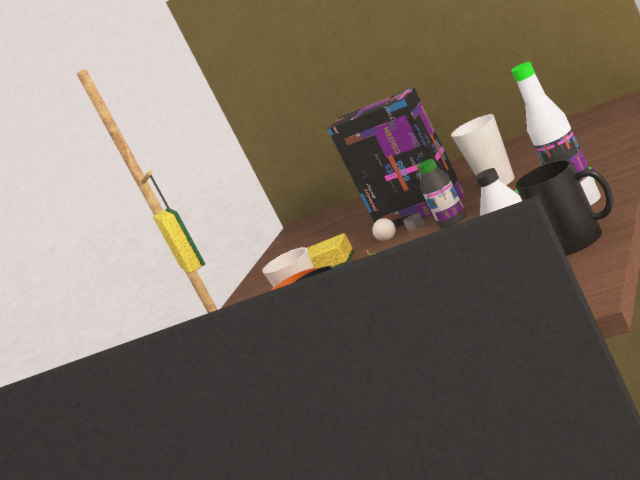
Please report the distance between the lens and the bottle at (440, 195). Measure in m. about 2.13 m
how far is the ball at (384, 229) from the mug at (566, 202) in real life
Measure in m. about 0.52 m
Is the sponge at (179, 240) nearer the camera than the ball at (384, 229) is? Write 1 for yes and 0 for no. 1
